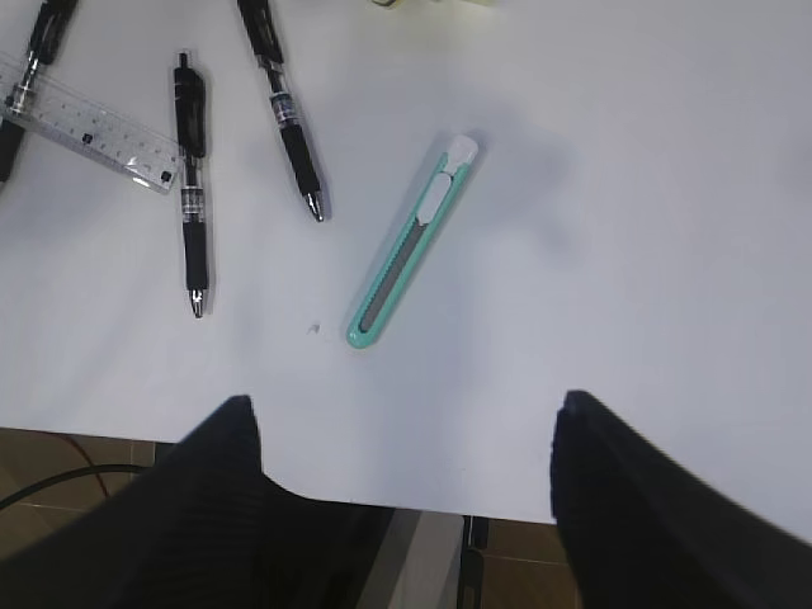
Estimate how far the teal knife at (414, 245) sits to the left or right of the gripper tips.
-> 1.0 centimetres to the right
Robot self-check: advance 46 centimetres in gripper direction; still short of the teal knife at (414, 245)?
A. No
B. Yes
-> A
